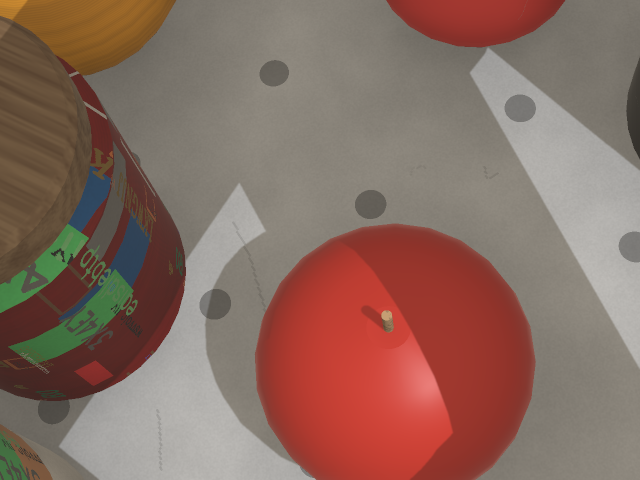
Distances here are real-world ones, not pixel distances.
**Question:** Measure the spot at pixel (136, 215) to the spot at pixel (527, 309), straight line. Use a full sentence.
**Answer:** The direct distance between the spot at pixel (136, 215) and the spot at pixel (527, 309) works out to 124 millimetres.

**Question:** Measure the spot at pixel (295, 179) to the spot at pixel (497, 473), straight line. Use a full sentence.
**Answer:** The direct distance between the spot at pixel (295, 179) and the spot at pixel (497, 473) works out to 112 millimetres.

**Question:** Measure the spot at pixel (402, 446) to the spot at pixel (452, 269), straight line. Use a full sentence.
**Answer:** The direct distance between the spot at pixel (402, 446) and the spot at pixel (452, 269) works out to 45 millimetres.

**Question:** distance from camera to the spot at pixel (527, 309)? Use a full sentence.
**Answer:** Relative to the camera, the spot at pixel (527, 309) sits at a depth of 331 millimetres.

**Question:** Is the spot at pixel (136, 215) less than 100 millimetres out from the lens? Yes or no?
**Answer:** no

**Question:** Identify whichever of the spot at pixel (402, 446) and the spot at pixel (497, 473) lies farther from the camera. Use a full sentence.
**Answer:** Of the spot at pixel (402, 446) and the spot at pixel (497, 473), the one farther from the camera is the spot at pixel (497, 473).

**Question:** Along the viewing direction, how far away is the spot at pixel (452, 269)? Use a full sentence.
**Answer:** The spot at pixel (452, 269) has a depth from the camera of 272 millimetres.

